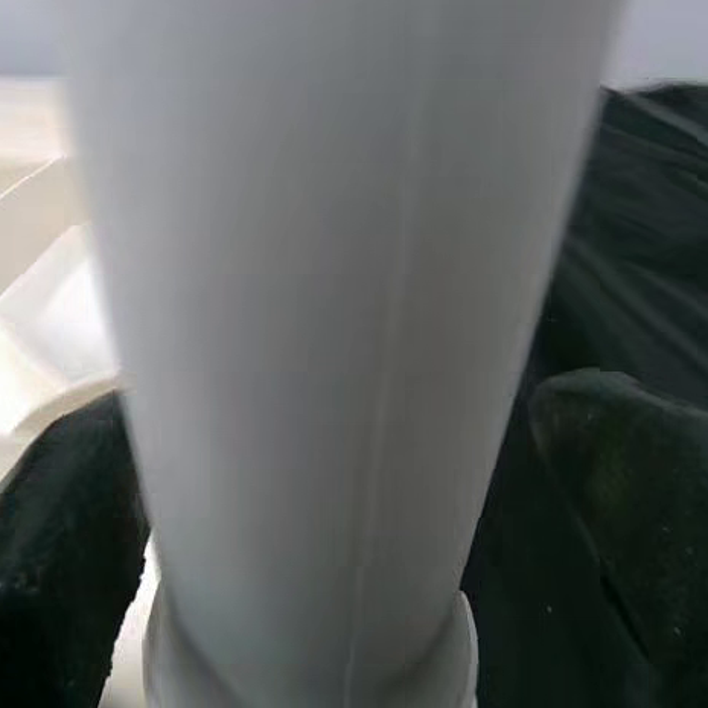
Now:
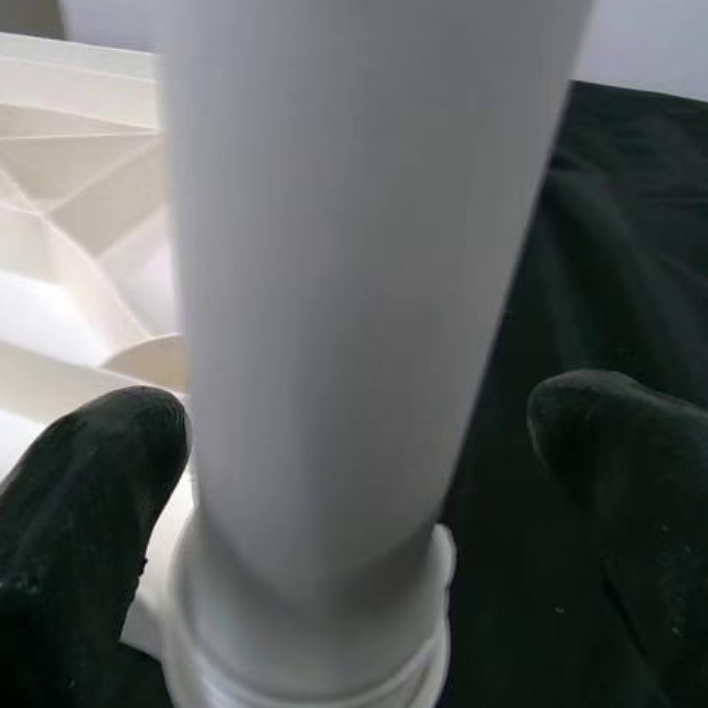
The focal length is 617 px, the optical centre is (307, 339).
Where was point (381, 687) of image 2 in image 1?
out of view
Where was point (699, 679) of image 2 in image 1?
on the gripper
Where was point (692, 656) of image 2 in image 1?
on the gripper
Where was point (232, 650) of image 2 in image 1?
out of view
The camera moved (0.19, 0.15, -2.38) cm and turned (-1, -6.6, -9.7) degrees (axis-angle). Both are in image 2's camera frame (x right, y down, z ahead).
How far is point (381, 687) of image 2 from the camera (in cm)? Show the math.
Match in image 1: out of view, so can't triangulate
Estimated depth ≈ 8.6 cm
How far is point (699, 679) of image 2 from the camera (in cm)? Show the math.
Match in image 1: it moves with the camera, so can't triangulate
Estimated depth ≈ 6.3 cm
